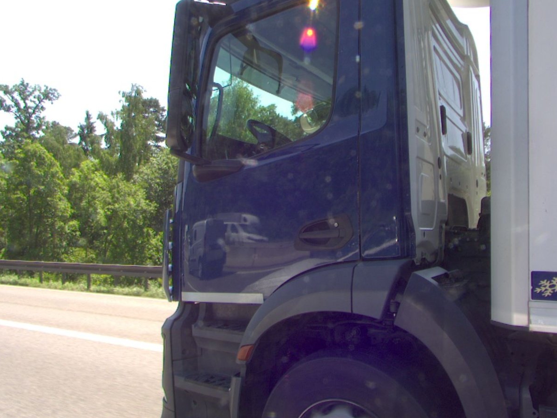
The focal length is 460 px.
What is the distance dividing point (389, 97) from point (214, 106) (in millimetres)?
792

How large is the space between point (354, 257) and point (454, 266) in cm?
54

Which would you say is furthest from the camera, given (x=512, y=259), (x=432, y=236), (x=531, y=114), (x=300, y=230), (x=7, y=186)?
(x=7, y=186)

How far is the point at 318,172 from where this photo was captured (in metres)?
2.17

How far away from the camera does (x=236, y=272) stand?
242 cm

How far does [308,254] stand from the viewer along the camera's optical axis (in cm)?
217

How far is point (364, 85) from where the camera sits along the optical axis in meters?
2.13

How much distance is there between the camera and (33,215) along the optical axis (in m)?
35.9

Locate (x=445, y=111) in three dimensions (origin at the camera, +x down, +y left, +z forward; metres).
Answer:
(-0.40, -0.73, 2.00)

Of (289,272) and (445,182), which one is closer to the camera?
(445,182)

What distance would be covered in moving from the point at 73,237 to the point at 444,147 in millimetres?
41153

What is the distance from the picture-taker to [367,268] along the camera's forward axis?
205 cm

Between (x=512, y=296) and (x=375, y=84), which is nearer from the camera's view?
(x=375, y=84)

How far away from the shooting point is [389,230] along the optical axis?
199 centimetres

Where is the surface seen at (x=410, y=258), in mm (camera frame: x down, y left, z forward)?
(199, -560, 1911)

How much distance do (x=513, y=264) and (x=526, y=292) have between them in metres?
0.15

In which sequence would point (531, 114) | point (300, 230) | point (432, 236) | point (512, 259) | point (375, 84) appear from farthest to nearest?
point (512, 259)
point (300, 230)
point (375, 84)
point (432, 236)
point (531, 114)

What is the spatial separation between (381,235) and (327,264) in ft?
0.96

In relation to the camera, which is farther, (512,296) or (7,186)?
(7,186)

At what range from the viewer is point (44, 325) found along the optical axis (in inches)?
320

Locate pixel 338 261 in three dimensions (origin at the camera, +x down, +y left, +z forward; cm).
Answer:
(23, -28, 209)

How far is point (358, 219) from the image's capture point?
2.07 m

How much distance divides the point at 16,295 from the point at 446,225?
1316 centimetres
